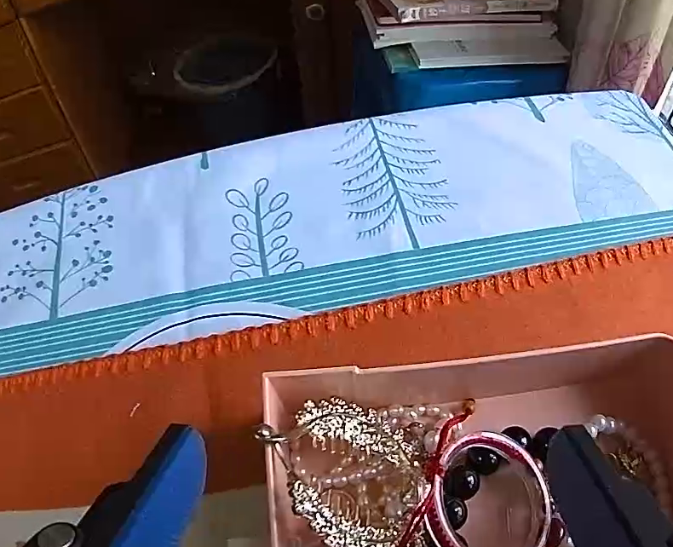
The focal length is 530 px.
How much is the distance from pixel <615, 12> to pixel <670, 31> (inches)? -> About 2.8in
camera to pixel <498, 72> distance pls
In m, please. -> About 0.664m
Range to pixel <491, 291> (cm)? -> About 25.9cm
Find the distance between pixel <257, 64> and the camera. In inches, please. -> About 43.0in
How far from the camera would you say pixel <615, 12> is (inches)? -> About 19.4in
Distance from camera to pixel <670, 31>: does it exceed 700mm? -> No
